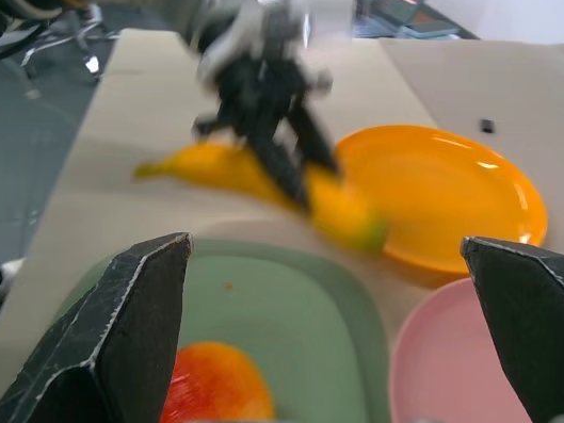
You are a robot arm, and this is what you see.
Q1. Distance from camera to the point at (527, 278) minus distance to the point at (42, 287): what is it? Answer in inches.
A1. Roughly -8.6 inches

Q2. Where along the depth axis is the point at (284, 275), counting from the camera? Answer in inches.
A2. Roughly 11.9 inches

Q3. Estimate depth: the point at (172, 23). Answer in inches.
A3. Roughly 11.8 inches

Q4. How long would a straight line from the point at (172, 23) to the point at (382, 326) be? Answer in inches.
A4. Roughly 10.1 inches

